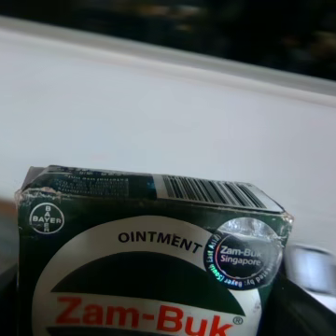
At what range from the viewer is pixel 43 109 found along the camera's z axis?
514 mm

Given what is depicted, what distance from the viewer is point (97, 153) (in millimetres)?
564

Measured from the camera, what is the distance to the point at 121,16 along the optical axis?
464mm

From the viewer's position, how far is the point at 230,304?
0.243 feet

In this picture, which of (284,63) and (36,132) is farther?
(36,132)

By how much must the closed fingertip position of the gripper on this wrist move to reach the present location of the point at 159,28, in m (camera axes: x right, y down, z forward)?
(-0.003, -0.252, 0.379)

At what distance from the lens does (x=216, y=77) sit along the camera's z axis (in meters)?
0.49

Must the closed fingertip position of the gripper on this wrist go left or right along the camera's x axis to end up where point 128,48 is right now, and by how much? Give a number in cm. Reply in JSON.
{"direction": "left", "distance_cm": 5.2}

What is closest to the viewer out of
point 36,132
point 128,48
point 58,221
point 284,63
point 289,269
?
point 58,221

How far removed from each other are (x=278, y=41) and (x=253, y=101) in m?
0.10

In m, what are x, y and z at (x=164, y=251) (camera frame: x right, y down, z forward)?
(-0.001, 0.019, 0.069)

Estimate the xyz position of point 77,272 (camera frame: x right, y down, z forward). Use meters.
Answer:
(-0.021, 0.024, 0.068)

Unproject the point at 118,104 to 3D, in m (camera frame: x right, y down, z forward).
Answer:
(-0.084, -0.108, 0.507)

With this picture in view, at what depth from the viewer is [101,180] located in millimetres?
75

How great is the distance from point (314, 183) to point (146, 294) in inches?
23.12

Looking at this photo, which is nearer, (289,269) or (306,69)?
(306,69)

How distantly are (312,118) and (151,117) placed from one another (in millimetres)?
262

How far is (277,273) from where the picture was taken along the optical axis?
7.5 centimetres

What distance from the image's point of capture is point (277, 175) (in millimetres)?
582

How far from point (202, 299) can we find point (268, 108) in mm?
482

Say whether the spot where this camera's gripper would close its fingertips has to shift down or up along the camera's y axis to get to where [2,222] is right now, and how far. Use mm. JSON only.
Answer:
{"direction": "down", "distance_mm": 79}

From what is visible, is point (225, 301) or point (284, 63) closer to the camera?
point (225, 301)

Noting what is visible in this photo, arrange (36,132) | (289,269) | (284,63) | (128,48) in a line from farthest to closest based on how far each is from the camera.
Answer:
(289,269) → (36,132) → (284,63) → (128,48)

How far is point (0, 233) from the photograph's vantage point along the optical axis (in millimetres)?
562

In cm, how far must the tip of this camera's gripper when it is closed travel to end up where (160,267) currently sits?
2.9

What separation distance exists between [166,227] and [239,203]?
0.02 meters
